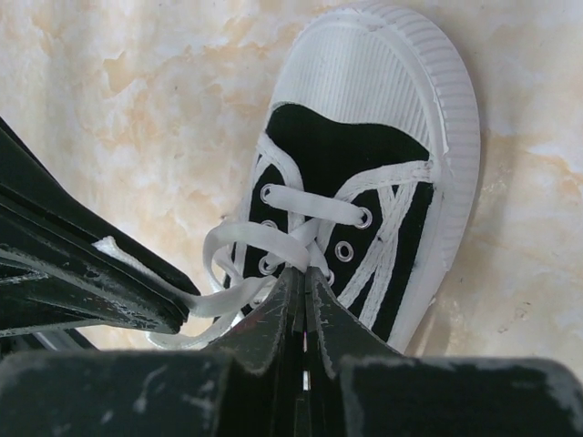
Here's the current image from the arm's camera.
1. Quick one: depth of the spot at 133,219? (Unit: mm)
Seen from the camera, the spot at 133,219 lies at a depth of 315 mm.
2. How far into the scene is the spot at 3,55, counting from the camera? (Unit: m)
The spot at 3,55 appears at a camera distance of 0.418 m.
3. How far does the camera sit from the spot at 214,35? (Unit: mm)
The spot at 214,35 is at a depth of 245 mm.
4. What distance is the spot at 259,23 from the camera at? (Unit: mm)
Relative to the camera, the spot at 259,23 sits at a depth of 224 mm.
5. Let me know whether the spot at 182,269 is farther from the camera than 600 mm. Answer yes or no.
no
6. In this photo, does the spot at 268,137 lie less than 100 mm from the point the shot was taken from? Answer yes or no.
no
